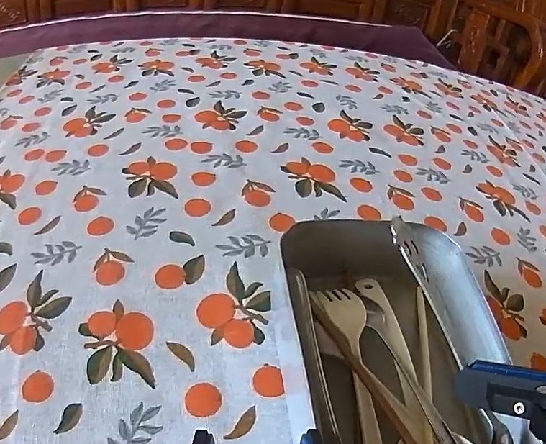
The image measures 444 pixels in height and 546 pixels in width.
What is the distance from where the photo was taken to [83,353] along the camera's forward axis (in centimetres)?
24.1

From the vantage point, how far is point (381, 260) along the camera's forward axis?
298 millimetres

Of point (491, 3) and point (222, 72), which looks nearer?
point (222, 72)

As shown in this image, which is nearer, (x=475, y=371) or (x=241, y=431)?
(x=475, y=371)

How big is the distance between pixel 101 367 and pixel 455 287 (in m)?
0.228

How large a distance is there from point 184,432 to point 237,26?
1.026 metres

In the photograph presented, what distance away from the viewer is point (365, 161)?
42.8 centimetres

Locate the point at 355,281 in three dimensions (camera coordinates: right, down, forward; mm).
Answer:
(56, 39, 295)

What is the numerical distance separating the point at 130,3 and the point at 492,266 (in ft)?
3.949

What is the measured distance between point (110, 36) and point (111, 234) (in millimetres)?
841

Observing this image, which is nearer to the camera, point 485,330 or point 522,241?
point 485,330

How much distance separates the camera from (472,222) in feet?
1.264

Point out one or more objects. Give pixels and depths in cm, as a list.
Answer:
- tablecloth (87, 247): 30.5 cm

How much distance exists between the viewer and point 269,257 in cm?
31.6

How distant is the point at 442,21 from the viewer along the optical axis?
1178 mm

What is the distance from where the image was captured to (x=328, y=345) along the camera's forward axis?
24.4 cm

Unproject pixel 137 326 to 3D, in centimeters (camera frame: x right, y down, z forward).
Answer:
(-8.4, 6.2, 26.0)

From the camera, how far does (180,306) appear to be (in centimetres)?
27.5
